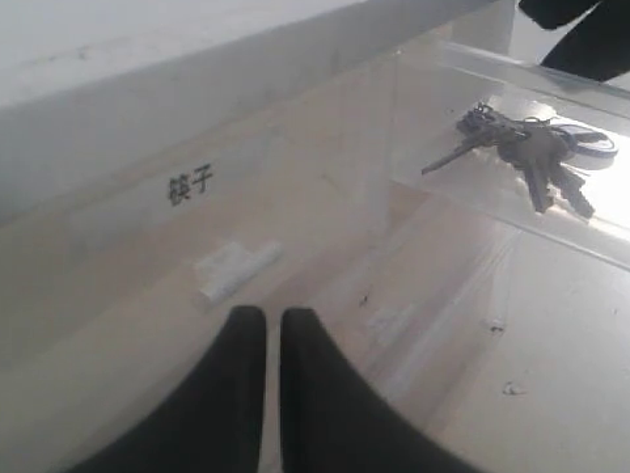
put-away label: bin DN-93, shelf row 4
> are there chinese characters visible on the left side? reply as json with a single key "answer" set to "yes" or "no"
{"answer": "yes"}
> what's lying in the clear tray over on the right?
a bunch of keys
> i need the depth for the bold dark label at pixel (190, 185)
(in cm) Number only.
11.5
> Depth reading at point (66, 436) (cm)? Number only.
11.3
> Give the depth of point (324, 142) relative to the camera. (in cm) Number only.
16.1
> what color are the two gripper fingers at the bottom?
black
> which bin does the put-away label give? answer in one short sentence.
the label gives bin DN-93.
